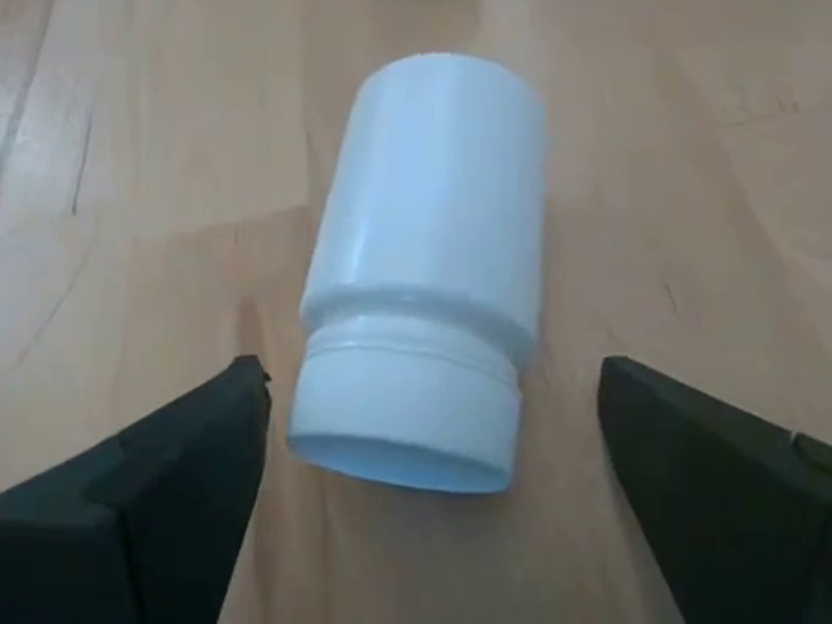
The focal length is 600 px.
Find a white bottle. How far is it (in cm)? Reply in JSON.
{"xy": [425, 273], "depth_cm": 8.5}
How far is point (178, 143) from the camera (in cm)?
17.2
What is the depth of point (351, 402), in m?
0.08
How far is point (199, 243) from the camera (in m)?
0.15
